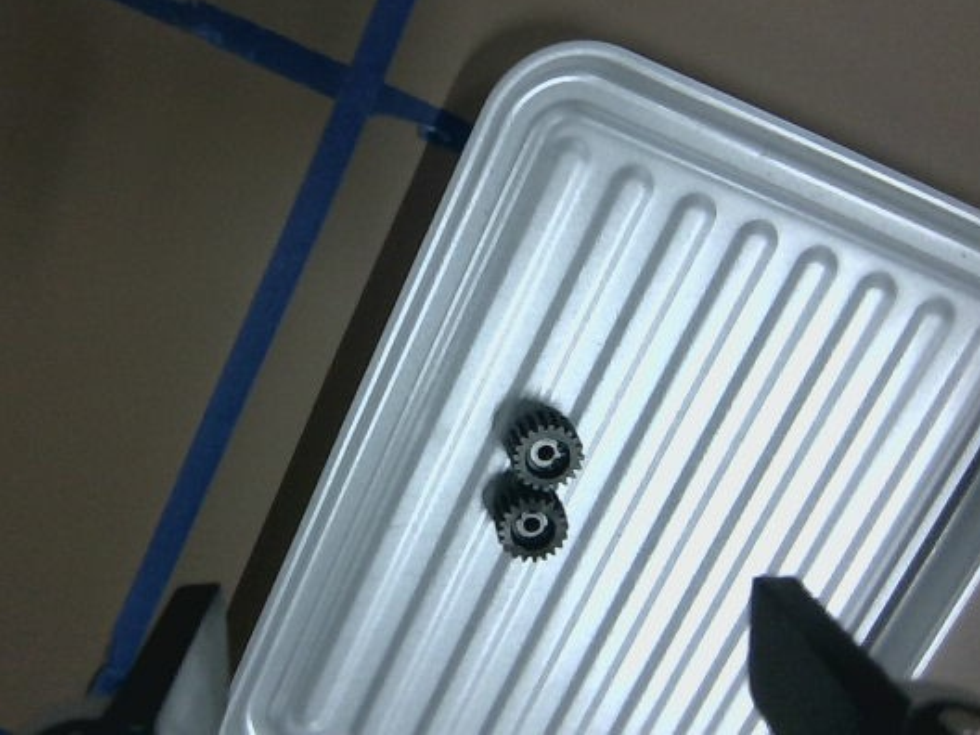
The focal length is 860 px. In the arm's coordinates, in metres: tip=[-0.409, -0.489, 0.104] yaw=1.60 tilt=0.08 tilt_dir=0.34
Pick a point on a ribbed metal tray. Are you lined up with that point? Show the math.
Ribbed metal tray: at (761, 318)
Going straight down, the gripper lands at: (450, 428)
Error right in the image ≈ 0.093 m
Error up in the image ≈ 0.032 m
Image right, in the arm's axes = (cos(yaw), sin(yaw)) = (cos(1.60), sin(1.60)) = (-0.029, 1.000)
Image up, in the arm's axes = (-sin(yaw), cos(yaw)) = (-1.000, -0.029)
Move = error right × image right + error up × image up = 0.093 × (-0.029, 1.000) + 0.032 × (-1.000, -0.029) = (-0.035, 0.092) m
New position = tip + move = (-0.409, -0.489) + (-0.035, 0.092) = (-0.444, -0.397) m
Distance to move = √((-0.035)² + 0.092²) = 0.098 m
Lined up (within 0.02 m)? 0.098 ≥ 0.02, so no
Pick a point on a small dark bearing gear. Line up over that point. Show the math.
Small dark bearing gear: at (531, 516)
Going straight down, the gripper lands at: (450, 428)
Error right in the image ≈ 0.024 m
Error up in the image ≈ -0.028 m
Image right, in the arm's axes = (cos(yaw), sin(yaw)) = (cos(1.60), sin(1.60)) = (-0.029, 1.000)
Image up, in the arm's axes = (-sin(yaw), cos(yaw)) = (-1.000, -0.029)
Move = error right × image right + error up × image up = 0.024 × (-0.029, 1.000) + (-0.028) × (-1.000, -0.029) = (0.027, 0.025) m
New position = tip + move = (-0.409, -0.489) + (0.027, 0.025) = (-0.382, -0.464) m
Distance to move = √(0.027² + 0.025²) = 0.037 m
Lined up before moving (within 0.02 m)? 0.037 ≥ 0.02, so no
